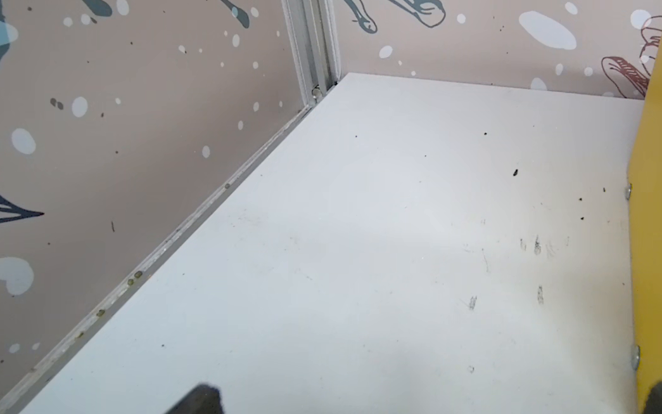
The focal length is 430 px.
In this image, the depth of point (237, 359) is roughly 9.9 inches.
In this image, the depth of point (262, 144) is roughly 19.7 inches.
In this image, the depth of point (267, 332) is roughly 10.2 inches.
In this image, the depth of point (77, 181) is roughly 13.3 inches.
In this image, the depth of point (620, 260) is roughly 9.2 inches.
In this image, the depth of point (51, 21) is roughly 11.9 inches.
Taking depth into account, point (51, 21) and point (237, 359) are 8.9 inches apart.
